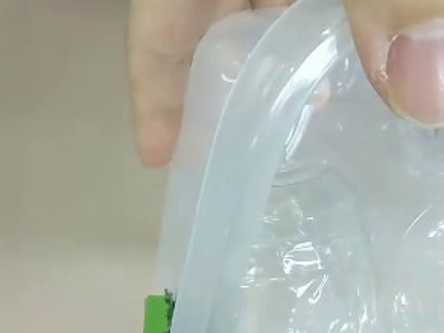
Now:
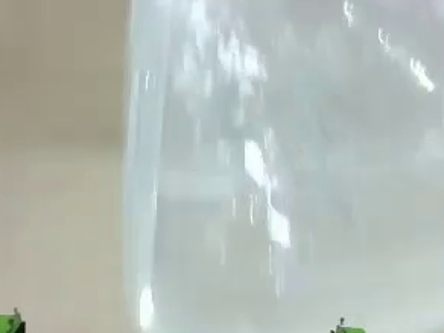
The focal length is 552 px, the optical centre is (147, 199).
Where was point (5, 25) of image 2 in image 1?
[0, 74]
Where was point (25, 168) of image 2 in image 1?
[23, 225]
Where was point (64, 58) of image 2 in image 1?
[65, 110]
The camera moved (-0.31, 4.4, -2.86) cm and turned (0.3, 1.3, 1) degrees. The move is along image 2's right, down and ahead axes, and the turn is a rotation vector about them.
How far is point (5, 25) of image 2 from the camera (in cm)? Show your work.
Same point in image 1: (0, 74)
Lens distortion: too large to triangulate
Depth: about 35.0 cm
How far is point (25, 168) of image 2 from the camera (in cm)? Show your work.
Same point in image 1: (23, 225)
Lens distortion: small
With the camera's turn undone = (23, 225) rotated by (-0.3, -1.3, -1) degrees = (10, 230)
Shift in y = 230 - 168 = 62 px
Pixels from centre = 230 - 199 = 31 px
Depth = (focal length * move down - pixels from centre * move ahead) / shift = (552 * 4.4 - 31 * (-2.86)) / 62 = (2428.8 - (-88.66)) / 62 = 2517.46 / 62 = 40.6 cm
